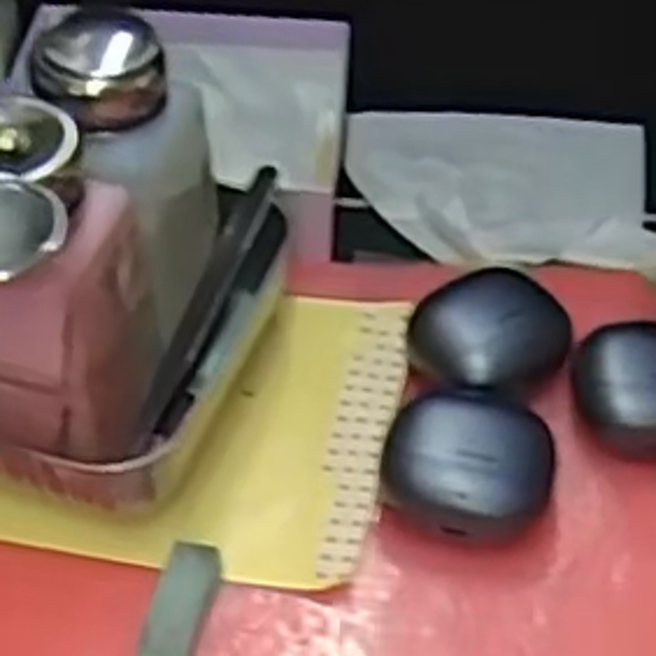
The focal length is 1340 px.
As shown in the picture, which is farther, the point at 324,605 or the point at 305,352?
the point at 305,352

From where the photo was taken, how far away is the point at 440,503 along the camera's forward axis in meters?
0.418

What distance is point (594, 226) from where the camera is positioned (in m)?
0.542

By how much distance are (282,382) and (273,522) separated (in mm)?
56

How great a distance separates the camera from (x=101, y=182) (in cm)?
40.2

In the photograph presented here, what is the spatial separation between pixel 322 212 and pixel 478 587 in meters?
0.155

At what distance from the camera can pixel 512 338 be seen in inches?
17.89

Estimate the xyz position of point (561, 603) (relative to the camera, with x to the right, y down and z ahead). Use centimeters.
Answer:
(7.4, 8.8, 41.9)

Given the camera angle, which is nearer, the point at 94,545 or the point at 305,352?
the point at 94,545

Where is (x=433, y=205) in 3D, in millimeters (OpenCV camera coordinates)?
(42, -49, 534)

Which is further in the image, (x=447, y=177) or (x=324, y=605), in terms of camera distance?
(x=447, y=177)

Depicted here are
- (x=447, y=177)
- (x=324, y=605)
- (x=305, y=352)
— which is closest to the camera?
(x=324, y=605)

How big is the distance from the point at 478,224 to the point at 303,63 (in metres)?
0.108

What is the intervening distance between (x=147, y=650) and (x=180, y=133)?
0.155m

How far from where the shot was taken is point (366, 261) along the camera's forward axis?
511 mm

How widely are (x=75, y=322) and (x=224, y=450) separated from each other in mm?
98

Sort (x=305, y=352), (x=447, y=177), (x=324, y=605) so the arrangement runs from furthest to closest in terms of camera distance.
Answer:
1. (x=447, y=177)
2. (x=305, y=352)
3. (x=324, y=605)

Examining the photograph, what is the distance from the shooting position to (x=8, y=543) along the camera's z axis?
433 mm

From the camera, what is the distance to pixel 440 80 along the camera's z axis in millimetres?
609

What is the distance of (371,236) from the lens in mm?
549

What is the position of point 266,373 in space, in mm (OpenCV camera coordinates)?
(-22, 16, 480)

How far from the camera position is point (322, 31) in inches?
21.83

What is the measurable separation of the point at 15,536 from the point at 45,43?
6.06 inches
